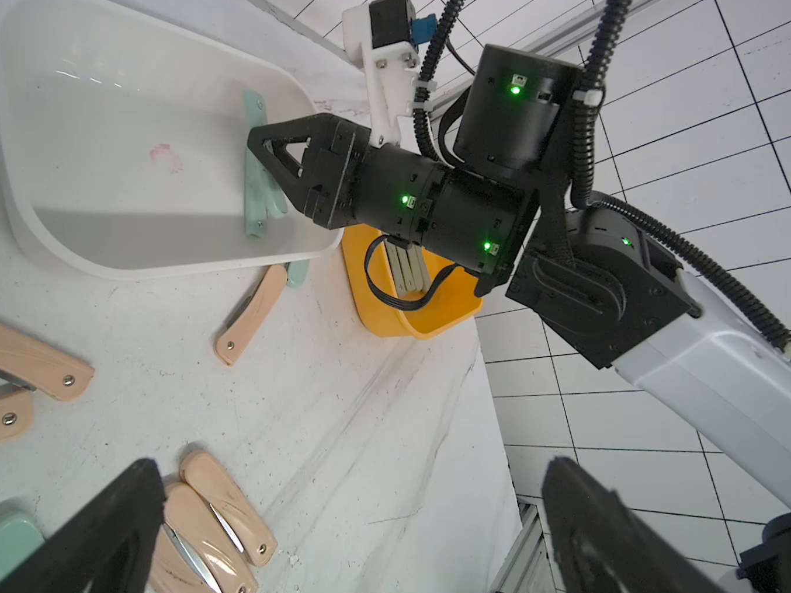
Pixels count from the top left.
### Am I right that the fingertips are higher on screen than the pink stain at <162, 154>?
no

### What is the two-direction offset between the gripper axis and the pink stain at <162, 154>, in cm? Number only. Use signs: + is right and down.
(-14.2, -1.3)

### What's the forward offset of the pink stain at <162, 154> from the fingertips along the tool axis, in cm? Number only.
24.6

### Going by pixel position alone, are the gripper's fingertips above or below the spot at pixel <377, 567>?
above

